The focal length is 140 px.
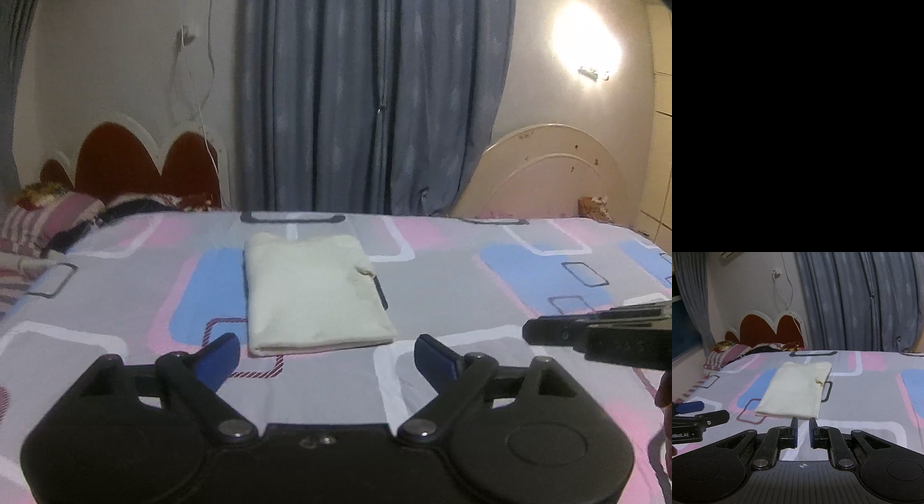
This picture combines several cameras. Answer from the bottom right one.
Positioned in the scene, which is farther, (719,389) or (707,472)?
(719,389)

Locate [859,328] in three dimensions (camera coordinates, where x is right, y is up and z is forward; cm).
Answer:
(61.8, 51.5, 132.9)

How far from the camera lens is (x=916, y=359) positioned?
0.462 m

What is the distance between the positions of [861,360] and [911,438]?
0.380 m

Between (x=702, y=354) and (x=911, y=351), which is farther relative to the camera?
(x=702, y=354)

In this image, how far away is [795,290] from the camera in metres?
1.433

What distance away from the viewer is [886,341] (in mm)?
1212

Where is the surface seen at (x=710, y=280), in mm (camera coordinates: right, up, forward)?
(-1510, 1698, 1724)

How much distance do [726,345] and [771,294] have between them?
873 mm

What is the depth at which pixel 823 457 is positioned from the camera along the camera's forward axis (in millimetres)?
251

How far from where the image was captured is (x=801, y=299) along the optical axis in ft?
4.801

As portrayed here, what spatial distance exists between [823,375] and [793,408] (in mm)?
163

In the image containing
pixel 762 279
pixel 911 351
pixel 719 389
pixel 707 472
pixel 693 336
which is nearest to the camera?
pixel 707 472

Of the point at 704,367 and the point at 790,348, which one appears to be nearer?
the point at 790,348

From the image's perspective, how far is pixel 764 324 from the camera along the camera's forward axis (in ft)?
5.719

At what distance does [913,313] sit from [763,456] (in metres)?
1.573

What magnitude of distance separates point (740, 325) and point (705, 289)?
98.9 cm

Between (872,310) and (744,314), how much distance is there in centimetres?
162.0

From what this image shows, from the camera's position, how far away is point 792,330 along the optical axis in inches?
64.22

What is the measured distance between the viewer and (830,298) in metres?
1.250

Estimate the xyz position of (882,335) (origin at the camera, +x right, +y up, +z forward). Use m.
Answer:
(0.827, 0.425, 1.199)

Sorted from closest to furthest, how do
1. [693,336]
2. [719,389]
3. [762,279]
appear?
[719,389]
[762,279]
[693,336]

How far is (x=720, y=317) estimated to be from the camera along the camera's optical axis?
201.2 centimetres
